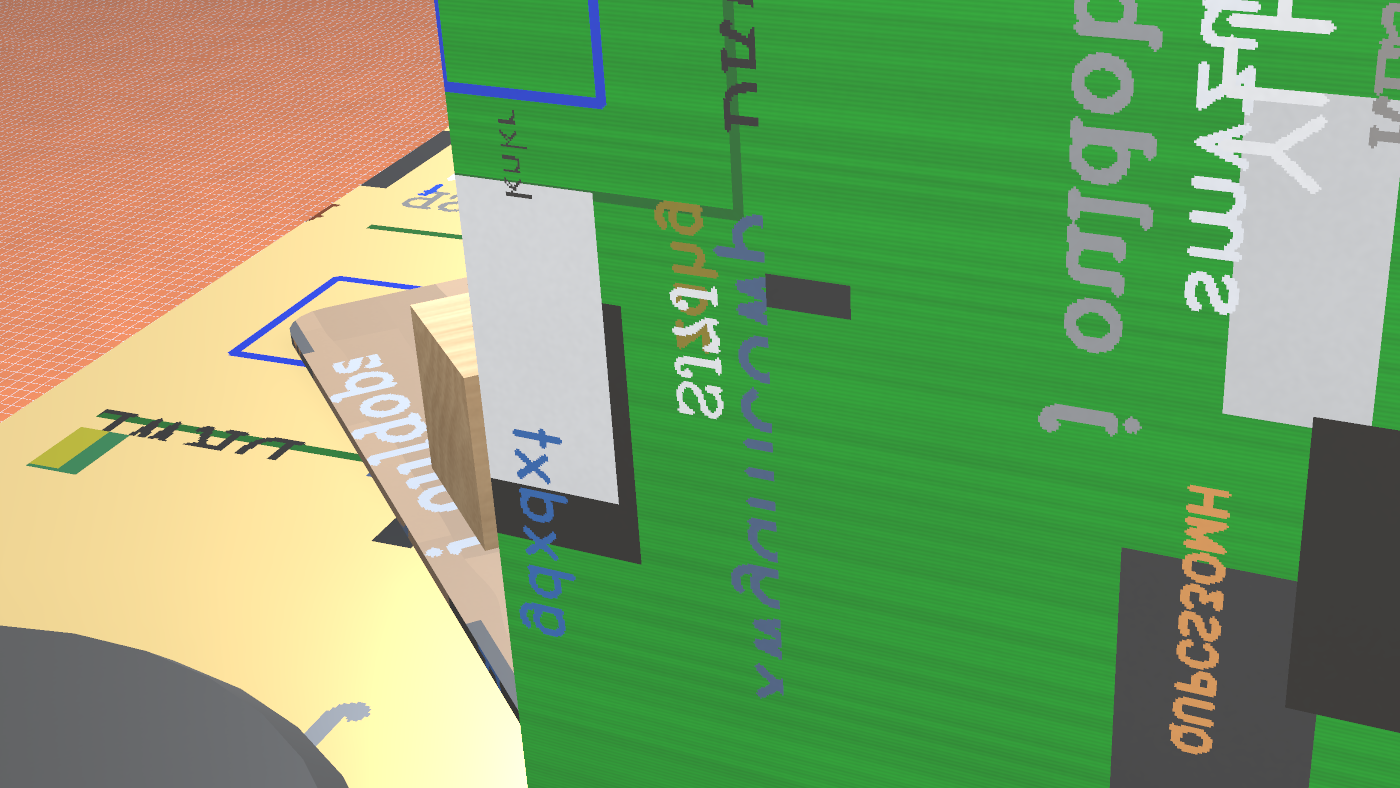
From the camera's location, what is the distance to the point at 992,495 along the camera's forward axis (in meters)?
0.17

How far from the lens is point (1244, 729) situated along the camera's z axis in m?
0.17

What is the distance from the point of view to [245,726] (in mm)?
277

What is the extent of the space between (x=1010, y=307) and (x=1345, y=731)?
0.150 ft

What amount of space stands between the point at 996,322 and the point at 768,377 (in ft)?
0.07

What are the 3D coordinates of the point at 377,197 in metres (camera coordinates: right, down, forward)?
(-0.084, -0.051, 0.512)

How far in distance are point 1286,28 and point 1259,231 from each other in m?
0.02

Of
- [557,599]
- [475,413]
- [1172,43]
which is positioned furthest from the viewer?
[475,413]

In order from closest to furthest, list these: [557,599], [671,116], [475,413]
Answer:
[671,116] → [557,599] → [475,413]

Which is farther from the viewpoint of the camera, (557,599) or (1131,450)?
(557,599)

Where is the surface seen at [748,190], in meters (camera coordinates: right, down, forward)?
(0.004, -0.017, 0.168)

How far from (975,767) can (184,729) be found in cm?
13.6

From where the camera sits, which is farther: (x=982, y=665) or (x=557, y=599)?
(x=557, y=599)

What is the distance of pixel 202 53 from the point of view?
277.5cm

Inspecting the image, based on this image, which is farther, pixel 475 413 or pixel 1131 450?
pixel 475 413

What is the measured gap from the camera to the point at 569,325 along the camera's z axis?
183 mm

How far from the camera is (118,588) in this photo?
34.6 cm

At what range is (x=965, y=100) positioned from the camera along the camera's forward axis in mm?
155

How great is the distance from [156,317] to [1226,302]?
6.234 feet

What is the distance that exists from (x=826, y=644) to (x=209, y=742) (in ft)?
0.40

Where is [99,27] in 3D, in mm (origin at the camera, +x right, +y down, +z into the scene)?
(-895, -546, 2927)

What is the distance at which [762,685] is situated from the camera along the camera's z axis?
192 mm

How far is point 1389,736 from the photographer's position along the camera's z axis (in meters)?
0.16
